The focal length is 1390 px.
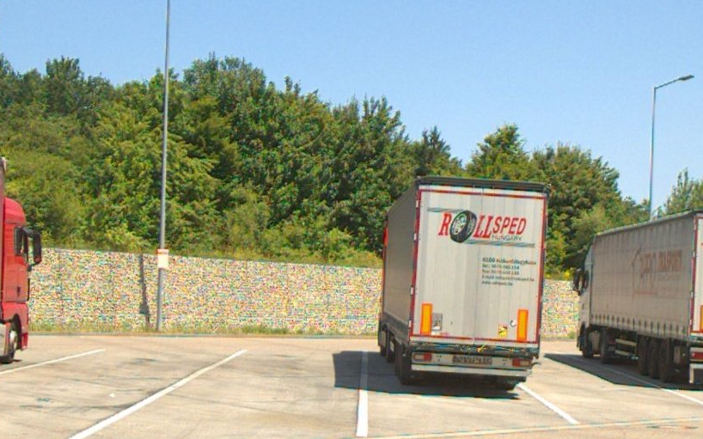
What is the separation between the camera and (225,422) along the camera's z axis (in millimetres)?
19678

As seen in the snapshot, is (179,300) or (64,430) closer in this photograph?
(64,430)

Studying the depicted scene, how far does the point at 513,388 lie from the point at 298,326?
24397 millimetres

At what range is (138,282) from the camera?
48.5 m

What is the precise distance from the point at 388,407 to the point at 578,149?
53.6 metres

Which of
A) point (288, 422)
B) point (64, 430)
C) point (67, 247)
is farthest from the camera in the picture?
point (67, 247)

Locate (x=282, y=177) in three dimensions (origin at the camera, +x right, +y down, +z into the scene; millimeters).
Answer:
(-2843, -1656, 57771)

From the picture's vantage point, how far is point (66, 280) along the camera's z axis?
46.4m

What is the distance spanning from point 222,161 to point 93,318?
1128cm

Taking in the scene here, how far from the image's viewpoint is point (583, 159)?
242 ft

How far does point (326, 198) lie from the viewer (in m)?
60.4

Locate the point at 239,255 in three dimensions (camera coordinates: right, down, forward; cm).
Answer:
(-426, 132, 5289)

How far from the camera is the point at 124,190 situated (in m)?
51.1

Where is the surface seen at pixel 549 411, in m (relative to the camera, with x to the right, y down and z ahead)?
(3.48, 3.20, 24.15)

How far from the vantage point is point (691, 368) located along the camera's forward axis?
31.9m

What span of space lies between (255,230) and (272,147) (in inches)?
169

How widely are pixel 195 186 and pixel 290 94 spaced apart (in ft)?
26.8

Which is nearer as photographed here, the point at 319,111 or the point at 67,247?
the point at 67,247

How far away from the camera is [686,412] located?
2511cm

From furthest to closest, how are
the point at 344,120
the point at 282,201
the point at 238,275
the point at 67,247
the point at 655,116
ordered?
the point at 655,116, the point at 344,120, the point at 282,201, the point at 238,275, the point at 67,247

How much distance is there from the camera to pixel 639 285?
3767 cm

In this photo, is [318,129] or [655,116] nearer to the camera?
[318,129]

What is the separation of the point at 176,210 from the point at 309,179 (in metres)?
6.92
